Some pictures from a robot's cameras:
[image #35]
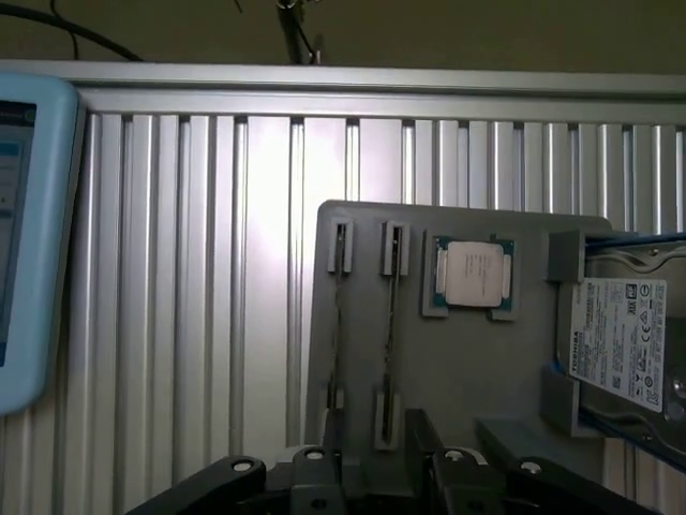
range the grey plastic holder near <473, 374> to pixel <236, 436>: 17 cm.
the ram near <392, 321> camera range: 28 cm.
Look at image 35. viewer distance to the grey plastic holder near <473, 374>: 29 cm.
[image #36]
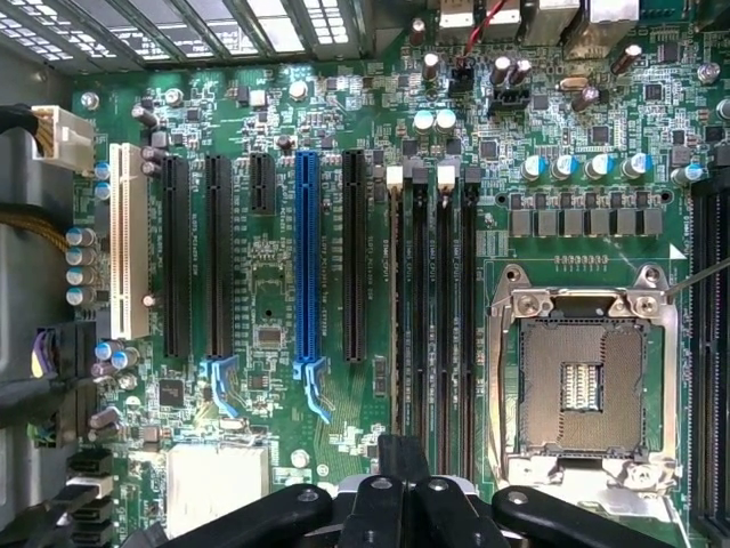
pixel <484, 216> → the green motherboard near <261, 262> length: 10 cm.
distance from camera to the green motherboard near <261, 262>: 20 cm.
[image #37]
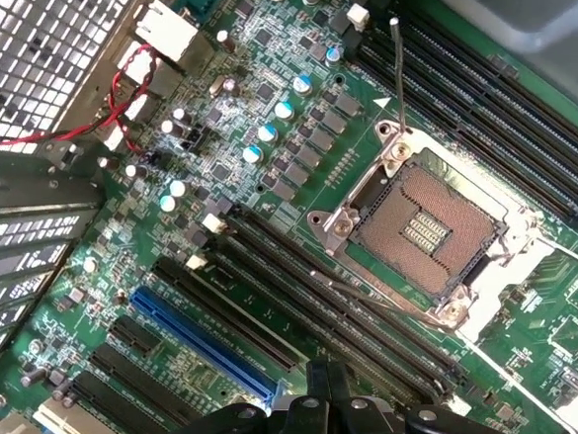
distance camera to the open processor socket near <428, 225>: 19 cm.
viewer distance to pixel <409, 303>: 20 cm.
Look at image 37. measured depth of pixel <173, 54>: 17 cm.
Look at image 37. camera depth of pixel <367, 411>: 10 cm.
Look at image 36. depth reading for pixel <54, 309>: 21 cm.
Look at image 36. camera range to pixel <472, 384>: 19 cm.
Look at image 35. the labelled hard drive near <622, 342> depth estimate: 22 cm.
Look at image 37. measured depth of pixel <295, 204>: 20 cm.
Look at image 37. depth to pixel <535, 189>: 19 cm.
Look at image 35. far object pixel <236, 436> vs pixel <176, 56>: Pixel <176, 56>.
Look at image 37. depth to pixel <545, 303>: 19 cm.
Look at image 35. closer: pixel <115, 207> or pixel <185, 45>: Pixel <115, 207>.
